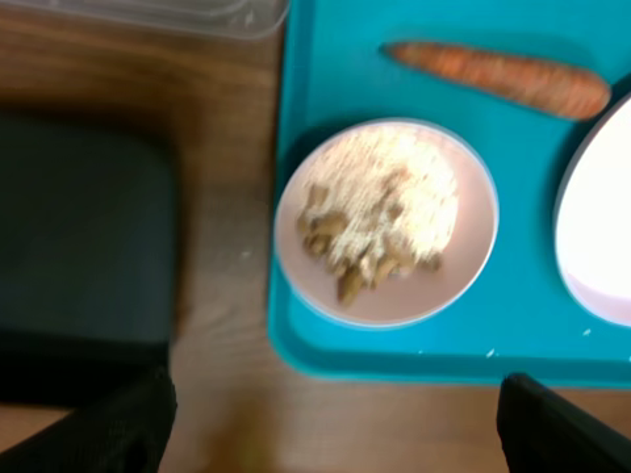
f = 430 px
<question>For the spot at 314,331 and the spot at 388,108, whose distance to the camera is larger?</question>
<answer>The spot at 314,331.</answer>
<question>depth of the spot at 372,258</question>
<answer>0.255 m.</answer>
<question>Which is more close to camera, the spot at 46,41 or the spot at 316,348?</question>
<answer>The spot at 46,41.</answer>
